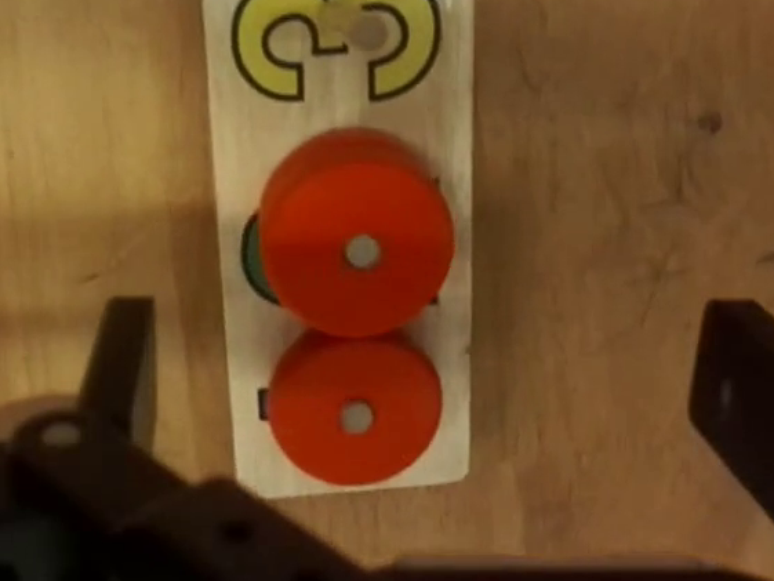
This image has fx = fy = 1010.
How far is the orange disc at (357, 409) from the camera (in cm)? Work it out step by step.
True span ≈ 3.7 cm
Edges: (266, 406), (440, 412)
Apparent span = sqrt((440 - 266)^2 + (412 - 406)^2) = 174 px
Depth = focal length * true span / apparent span = 1010 * 3.7 / 174 = 21.5 cm
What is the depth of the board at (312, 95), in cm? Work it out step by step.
True span ≈ 5.6 cm
Edges: (209, 95), (472, 95)
Apparent span = 472 - 209 = 263 px
Depth = focal length * true span / apparent span = 1010 * 5.6 / 263 = 21.5 cm
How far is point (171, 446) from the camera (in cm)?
23.8
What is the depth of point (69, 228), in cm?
22.1
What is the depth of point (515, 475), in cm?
24.6
